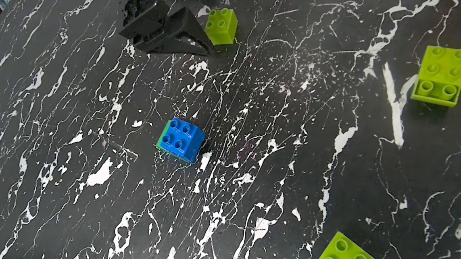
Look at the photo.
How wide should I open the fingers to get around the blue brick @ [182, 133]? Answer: approximately 4.5 centimetres
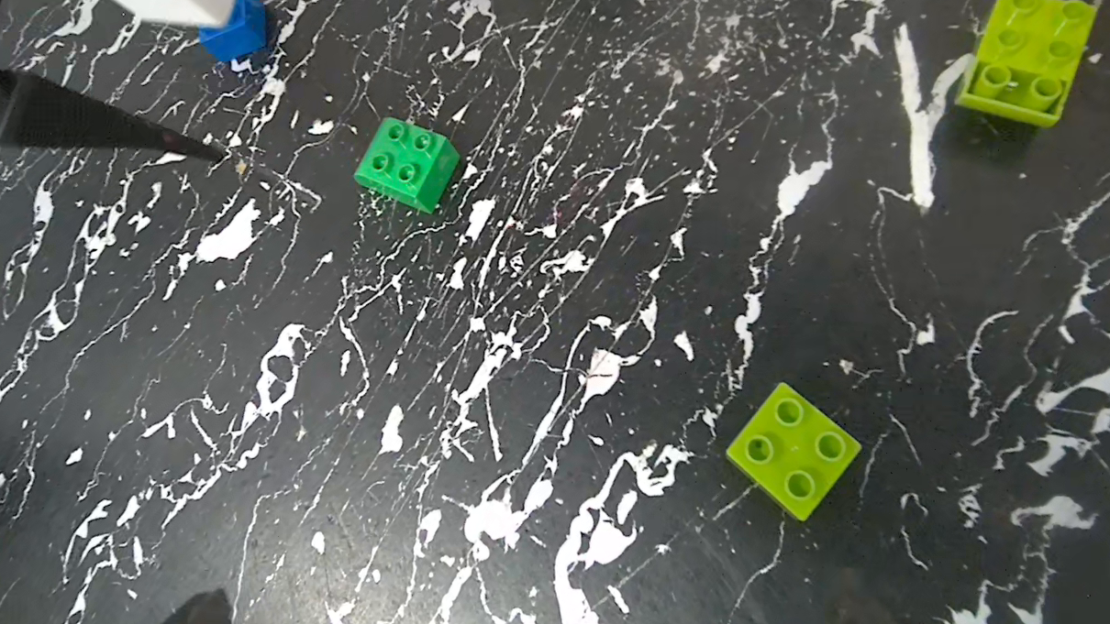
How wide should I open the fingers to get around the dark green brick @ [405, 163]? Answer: approximately 4.5 centimetres
